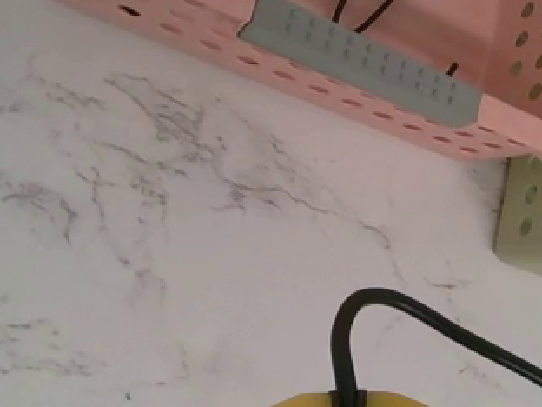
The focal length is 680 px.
| the grey strip at (282, 26) length estimate | 8 cm |
